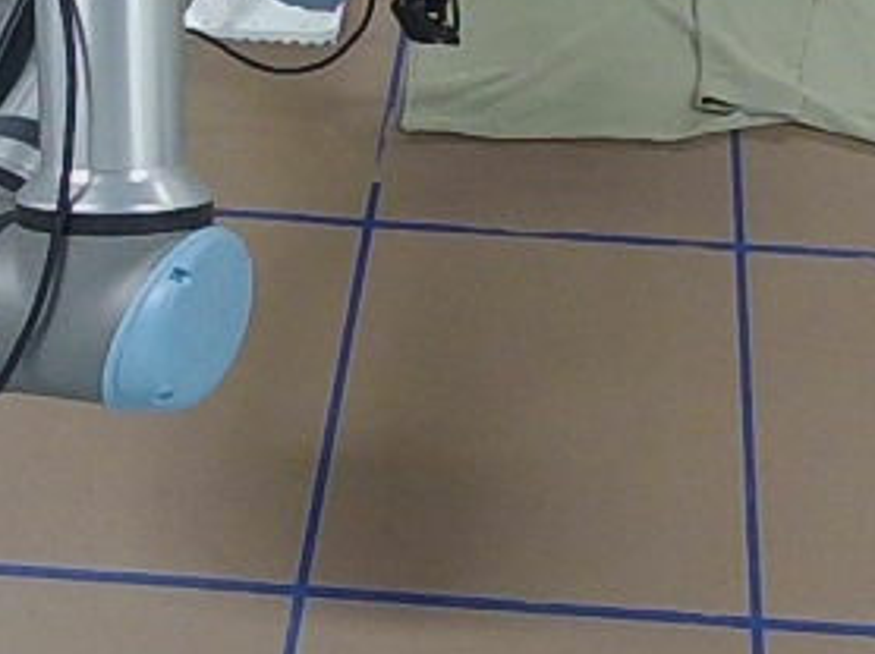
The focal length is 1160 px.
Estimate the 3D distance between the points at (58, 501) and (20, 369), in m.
0.42
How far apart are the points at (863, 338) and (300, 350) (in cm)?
56.7
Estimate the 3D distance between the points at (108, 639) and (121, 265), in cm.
47.3
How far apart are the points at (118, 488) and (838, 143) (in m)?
0.84
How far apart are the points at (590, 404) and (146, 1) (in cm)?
61.1
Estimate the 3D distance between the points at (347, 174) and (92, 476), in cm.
41.8
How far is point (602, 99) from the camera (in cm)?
135.3
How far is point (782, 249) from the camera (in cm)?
123.3
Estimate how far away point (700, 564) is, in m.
1.03
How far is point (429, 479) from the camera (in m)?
1.08
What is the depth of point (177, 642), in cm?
99.5
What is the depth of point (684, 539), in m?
1.05
